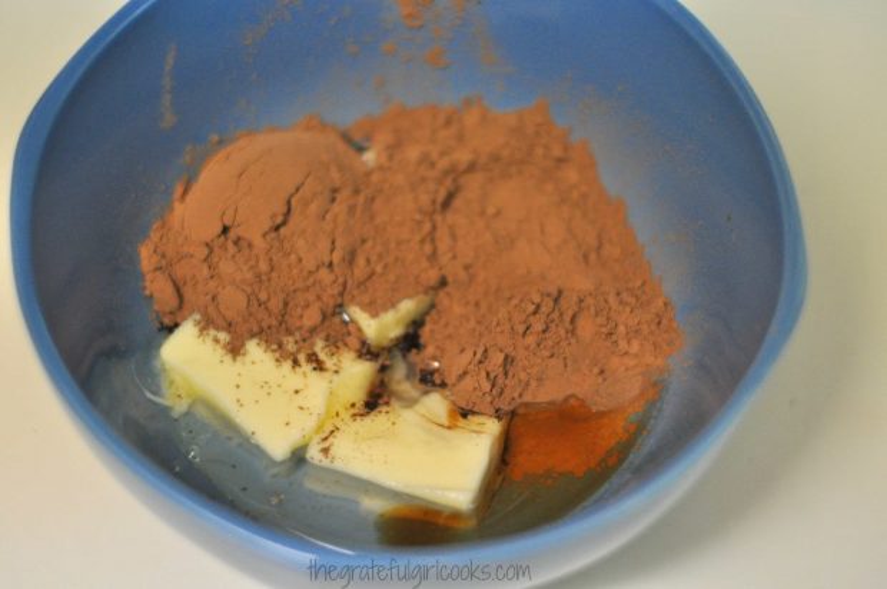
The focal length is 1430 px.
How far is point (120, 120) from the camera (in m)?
0.282
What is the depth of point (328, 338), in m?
0.276
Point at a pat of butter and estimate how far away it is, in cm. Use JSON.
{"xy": [258, 386], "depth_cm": 27.0}
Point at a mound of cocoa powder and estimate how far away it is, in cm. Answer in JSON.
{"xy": [419, 238], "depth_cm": 28.0}
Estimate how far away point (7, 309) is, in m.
0.288
